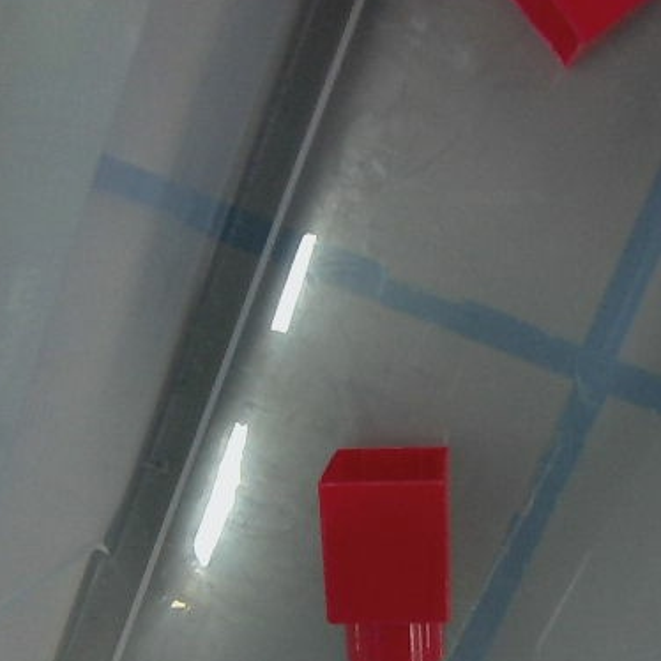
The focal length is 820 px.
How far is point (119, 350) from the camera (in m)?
0.196
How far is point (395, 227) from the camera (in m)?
0.213
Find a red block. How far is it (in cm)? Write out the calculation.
Location: (382, 497)
Edges: (323, 565), (447, 562)
Span in the image = sqrt((447 - 323)^2 + (565 - 562)^2) = 124 px
Actual span: about 3.0 cm
Distance from the camera = focal length * actual span / span in the image = 820 * 3.0 / 124 = 19.8 cm
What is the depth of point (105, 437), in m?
0.211
